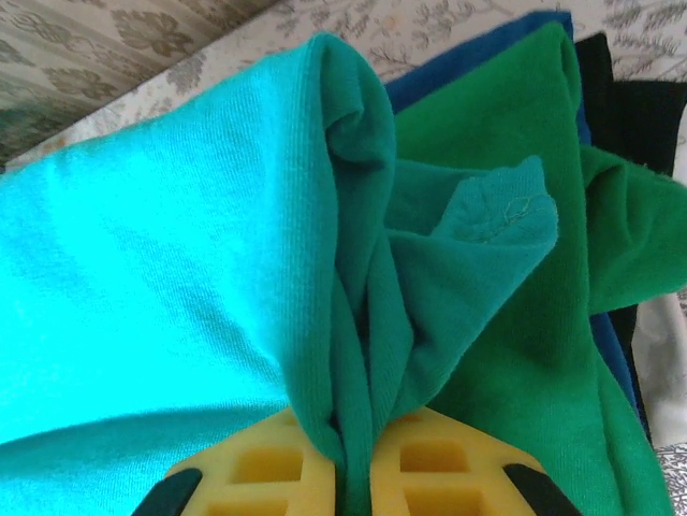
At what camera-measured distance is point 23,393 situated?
5.04 inches

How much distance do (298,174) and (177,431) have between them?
8.0 cm

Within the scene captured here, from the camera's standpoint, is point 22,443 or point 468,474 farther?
point 22,443

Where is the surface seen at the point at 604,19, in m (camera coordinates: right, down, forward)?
(0.127, -0.117, 0.204)

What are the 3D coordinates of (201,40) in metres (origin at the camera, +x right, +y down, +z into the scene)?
(-0.141, -0.211, 0.403)

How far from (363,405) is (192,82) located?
39.5 cm

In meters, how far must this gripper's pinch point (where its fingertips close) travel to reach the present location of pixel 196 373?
0.042

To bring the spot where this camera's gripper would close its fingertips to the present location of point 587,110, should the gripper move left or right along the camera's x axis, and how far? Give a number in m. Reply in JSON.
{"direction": "right", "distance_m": 0.092}

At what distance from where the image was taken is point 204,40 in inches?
15.89

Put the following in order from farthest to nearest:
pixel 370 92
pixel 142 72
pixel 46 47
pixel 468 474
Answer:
1. pixel 142 72
2. pixel 46 47
3. pixel 370 92
4. pixel 468 474

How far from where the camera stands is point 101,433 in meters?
0.122

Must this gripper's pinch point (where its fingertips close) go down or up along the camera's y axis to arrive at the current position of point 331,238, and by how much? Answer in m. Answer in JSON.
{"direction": "up", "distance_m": 0.039}

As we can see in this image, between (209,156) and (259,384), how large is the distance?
2.08 inches

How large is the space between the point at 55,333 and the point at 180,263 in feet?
0.179

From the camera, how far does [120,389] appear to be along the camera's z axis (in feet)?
0.392

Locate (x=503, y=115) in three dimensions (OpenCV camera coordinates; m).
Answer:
(0.043, -0.039, 0.114)

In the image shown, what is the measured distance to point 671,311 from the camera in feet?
0.600

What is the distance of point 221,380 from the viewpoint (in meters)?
0.103

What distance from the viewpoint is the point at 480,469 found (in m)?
0.061

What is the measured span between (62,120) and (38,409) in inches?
21.84

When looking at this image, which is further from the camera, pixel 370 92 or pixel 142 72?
pixel 142 72

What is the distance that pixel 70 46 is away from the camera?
403 millimetres

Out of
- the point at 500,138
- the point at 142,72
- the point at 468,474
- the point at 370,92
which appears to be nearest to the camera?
the point at 468,474

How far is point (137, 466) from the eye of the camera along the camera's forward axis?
0.114 meters

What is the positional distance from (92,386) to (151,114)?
0.369m

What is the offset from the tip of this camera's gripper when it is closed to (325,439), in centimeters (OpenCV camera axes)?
(-0.5, -0.6, -2.4)

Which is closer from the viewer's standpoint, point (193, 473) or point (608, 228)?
point (193, 473)
